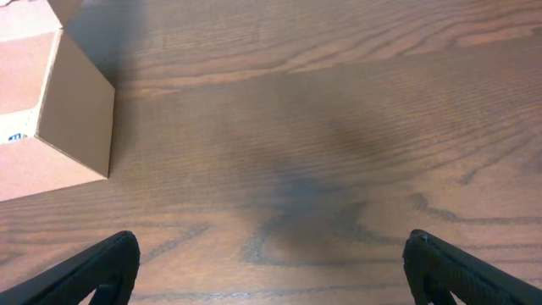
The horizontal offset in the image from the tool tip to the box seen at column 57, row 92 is 20.0 centimetres left.
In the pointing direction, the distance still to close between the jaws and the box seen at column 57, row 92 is 18.2 centimetres.
